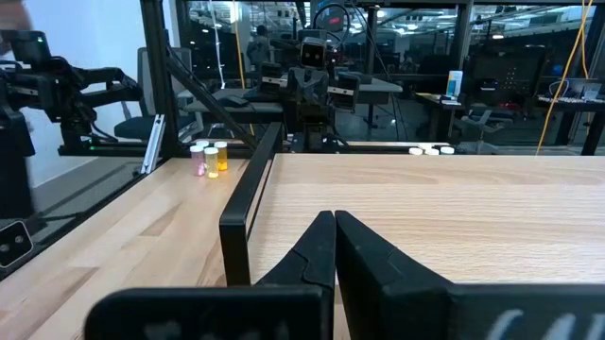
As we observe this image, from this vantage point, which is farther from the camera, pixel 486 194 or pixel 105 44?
pixel 105 44

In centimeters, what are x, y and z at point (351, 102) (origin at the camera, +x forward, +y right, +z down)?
(59.4, 8.2, -13.1)

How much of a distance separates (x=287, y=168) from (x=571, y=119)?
182.97 inches

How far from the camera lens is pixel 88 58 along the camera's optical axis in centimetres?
263.3

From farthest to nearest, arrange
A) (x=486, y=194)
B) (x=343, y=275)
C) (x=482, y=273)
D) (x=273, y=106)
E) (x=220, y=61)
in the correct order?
(x=220, y=61) → (x=273, y=106) → (x=486, y=194) → (x=482, y=273) → (x=343, y=275)

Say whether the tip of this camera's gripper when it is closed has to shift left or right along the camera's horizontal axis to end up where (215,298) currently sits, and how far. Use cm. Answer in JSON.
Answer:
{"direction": "left", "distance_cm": 2.1}

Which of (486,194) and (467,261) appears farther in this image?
(486,194)

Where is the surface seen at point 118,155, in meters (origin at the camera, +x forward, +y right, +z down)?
(0.769, -0.481, -0.037)

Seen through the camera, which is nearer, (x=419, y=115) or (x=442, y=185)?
(x=442, y=185)

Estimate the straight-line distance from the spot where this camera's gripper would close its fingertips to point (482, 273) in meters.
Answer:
0.089

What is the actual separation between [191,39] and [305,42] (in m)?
3.344

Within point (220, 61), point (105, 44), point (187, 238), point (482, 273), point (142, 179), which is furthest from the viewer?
point (220, 61)

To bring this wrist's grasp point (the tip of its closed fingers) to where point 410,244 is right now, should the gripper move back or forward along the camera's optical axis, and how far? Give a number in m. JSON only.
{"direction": "forward", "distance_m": 0.060}

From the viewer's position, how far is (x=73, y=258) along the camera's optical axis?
1.251 feet

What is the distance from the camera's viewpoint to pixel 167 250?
402 millimetres

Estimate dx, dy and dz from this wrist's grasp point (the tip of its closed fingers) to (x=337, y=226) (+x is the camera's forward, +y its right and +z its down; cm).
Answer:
(-1.9, -0.2, -0.2)

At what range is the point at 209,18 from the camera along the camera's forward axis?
3.348m

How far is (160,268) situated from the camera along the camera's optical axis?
0.368 m

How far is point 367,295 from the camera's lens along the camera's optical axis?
0.067 metres

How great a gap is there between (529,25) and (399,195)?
4231 mm

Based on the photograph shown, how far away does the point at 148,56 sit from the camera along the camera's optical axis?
673 mm

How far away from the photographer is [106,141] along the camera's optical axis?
80.3 centimetres

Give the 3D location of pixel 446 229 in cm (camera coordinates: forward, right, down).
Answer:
(18.4, 8.3, 3.6)

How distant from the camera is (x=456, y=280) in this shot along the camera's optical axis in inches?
5.64

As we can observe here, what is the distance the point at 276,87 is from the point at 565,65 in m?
2.835

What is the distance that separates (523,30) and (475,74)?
183.9 cm

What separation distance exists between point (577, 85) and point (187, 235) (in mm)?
3344
